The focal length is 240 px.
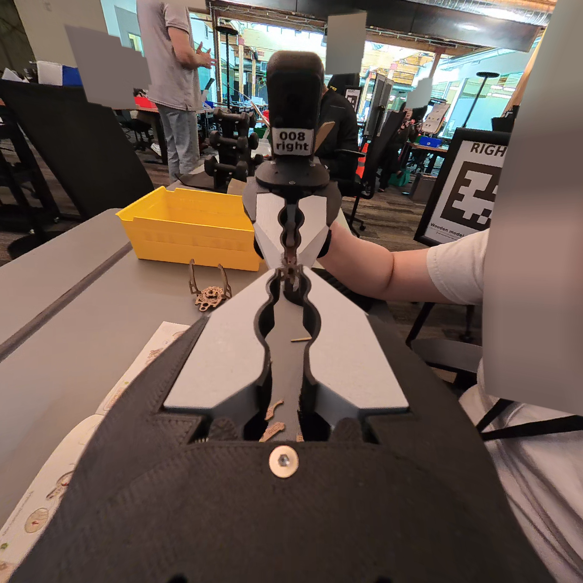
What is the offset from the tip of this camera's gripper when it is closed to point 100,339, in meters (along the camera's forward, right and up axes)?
(0.208, -0.281, -0.085)

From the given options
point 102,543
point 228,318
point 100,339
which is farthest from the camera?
point 100,339

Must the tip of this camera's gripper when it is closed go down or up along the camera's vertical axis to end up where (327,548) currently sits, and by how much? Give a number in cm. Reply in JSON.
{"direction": "down", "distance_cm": 5.6}

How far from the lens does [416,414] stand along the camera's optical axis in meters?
0.062

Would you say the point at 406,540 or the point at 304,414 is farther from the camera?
the point at 304,414

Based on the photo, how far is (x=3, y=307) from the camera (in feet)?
1.265

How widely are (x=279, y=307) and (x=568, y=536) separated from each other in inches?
16.98

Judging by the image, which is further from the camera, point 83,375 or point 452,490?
point 83,375

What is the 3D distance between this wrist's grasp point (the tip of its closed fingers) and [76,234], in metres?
0.688

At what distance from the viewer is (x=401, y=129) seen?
3.489m

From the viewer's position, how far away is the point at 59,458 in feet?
0.754

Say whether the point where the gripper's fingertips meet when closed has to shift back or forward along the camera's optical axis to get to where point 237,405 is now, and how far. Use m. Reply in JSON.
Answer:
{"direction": "back", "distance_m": 0.086}

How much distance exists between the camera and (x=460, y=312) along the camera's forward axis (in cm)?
180.2

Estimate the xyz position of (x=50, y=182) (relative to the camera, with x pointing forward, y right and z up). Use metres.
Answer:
(2.704, -2.661, 1.207)

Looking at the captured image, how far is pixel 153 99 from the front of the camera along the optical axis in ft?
6.773

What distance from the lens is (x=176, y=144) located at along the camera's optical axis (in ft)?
7.454

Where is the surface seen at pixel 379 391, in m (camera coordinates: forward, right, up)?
(0.068, 0.025, -0.028)

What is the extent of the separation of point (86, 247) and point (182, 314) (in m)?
0.331

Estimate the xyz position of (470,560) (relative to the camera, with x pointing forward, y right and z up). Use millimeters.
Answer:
(38, 28, -42)

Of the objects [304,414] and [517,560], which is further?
[304,414]

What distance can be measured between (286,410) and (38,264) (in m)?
0.562

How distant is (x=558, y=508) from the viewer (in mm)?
257

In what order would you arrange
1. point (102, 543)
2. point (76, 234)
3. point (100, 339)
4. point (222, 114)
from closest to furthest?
point (102, 543), point (100, 339), point (76, 234), point (222, 114)

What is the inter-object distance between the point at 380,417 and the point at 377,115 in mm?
2017

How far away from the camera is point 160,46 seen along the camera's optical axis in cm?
181.9

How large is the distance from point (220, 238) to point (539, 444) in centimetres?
55.3

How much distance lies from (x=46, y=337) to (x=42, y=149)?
672 mm
